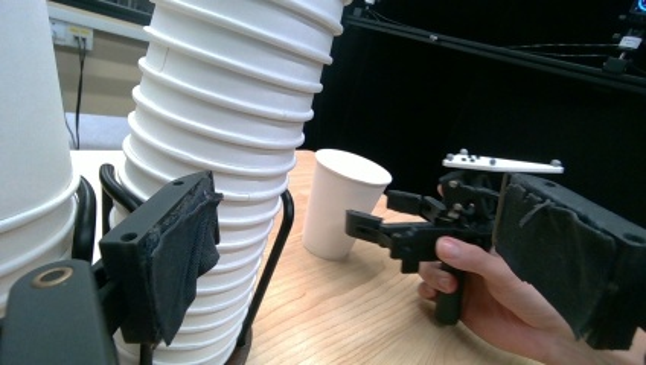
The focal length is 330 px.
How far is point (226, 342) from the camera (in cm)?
20.6
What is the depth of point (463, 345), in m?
0.319
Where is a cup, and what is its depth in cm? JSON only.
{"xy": [351, 181], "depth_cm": 33.6}
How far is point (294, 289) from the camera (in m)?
0.322
